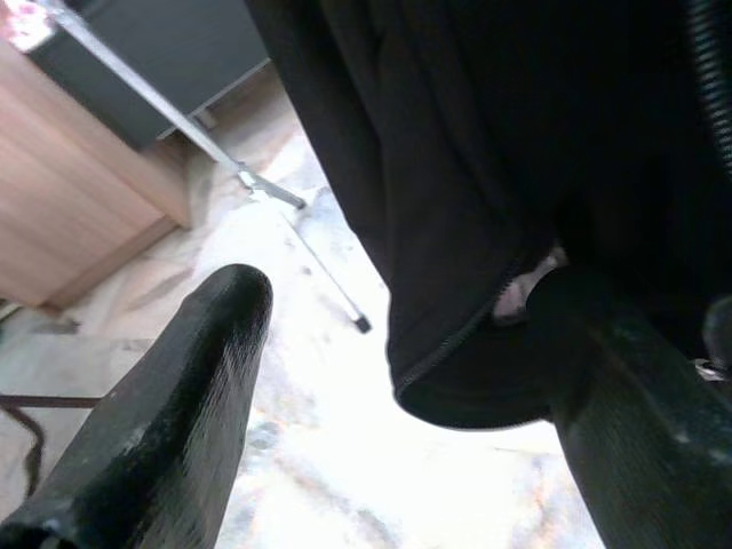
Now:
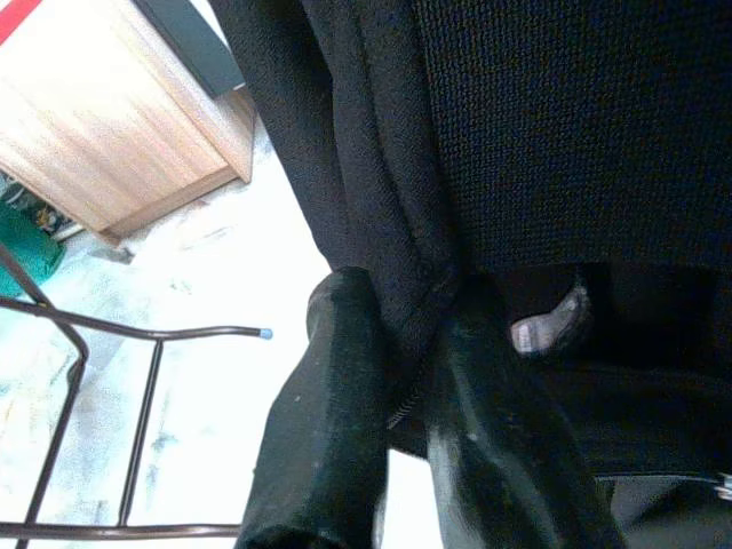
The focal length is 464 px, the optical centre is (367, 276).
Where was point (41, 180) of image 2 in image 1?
out of view
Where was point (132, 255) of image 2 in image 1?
[78, 324]
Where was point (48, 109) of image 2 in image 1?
out of view
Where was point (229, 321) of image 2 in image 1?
hidden
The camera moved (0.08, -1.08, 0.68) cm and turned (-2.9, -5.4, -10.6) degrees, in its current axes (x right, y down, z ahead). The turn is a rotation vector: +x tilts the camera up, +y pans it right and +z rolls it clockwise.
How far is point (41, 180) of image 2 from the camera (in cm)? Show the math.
Same point in image 1: out of view, so can't triangulate
Estimated depth ≈ 123.2 cm
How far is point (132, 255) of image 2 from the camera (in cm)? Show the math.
Same point in image 1: (78, 324)
Lens distortion: small
Corrected for the turn = (78, 324) rotated by (2.9, 5.4, 10.6) degrees = (134, 251)
Shift in y = 251 − 255 = -4 px, too small to triangulate
Estimated depth ≈ 135.5 cm
